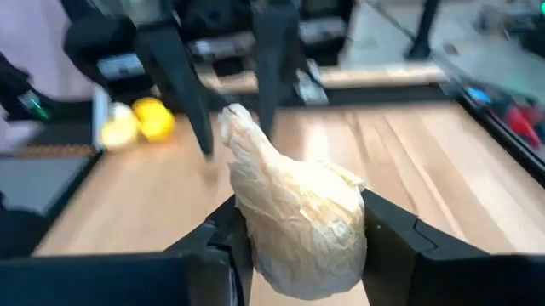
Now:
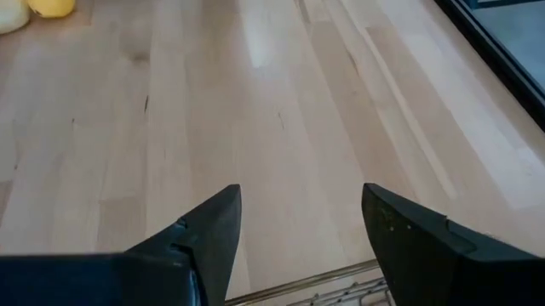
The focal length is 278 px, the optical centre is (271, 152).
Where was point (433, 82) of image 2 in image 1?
[510, 239]
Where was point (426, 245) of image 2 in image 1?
on the gripper
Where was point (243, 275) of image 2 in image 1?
out of view
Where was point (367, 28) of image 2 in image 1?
[428, 170]
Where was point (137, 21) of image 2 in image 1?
[216, 147]
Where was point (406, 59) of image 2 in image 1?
[474, 207]
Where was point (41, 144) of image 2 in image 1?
[114, 251]
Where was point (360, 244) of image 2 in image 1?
out of view
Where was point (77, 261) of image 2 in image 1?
on the gripper
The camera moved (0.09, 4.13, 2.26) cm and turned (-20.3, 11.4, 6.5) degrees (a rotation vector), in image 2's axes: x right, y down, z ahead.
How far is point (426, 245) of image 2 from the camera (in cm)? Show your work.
Match in image 1: it moves with the camera, so can't triangulate
Estimated depth ≈ 6.7 cm
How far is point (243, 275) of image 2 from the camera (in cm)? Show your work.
Match in image 1: out of view, so can't triangulate
Estimated depth ≈ 25.6 cm
